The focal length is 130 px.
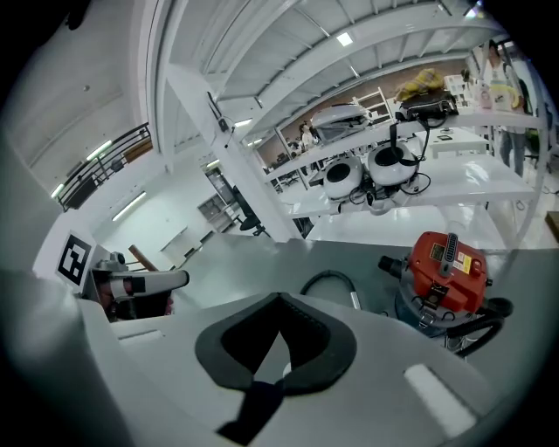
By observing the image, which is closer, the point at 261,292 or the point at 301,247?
the point at 261,292

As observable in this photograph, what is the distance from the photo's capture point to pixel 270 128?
49.08 inches

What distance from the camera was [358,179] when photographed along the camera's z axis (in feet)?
2.563

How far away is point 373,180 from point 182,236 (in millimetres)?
4386

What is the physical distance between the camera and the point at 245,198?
132.5cm

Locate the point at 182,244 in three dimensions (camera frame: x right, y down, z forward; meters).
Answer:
(-2.868, 0.521, 3.316)

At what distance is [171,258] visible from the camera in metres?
3.064

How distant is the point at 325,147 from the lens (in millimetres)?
746

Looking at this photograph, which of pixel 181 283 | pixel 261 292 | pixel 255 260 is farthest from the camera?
pixel 255 260

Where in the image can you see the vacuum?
[446, 265]

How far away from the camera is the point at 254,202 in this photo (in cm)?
130.9

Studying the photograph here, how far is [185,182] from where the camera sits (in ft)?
11.497

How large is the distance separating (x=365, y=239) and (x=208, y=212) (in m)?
4.284

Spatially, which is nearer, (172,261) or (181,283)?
(181,283)

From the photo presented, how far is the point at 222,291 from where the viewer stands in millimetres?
1395

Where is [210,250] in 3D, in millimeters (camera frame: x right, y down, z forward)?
(-1628, 542, 2863)

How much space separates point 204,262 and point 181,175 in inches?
116.83

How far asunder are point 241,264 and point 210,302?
0.605 m
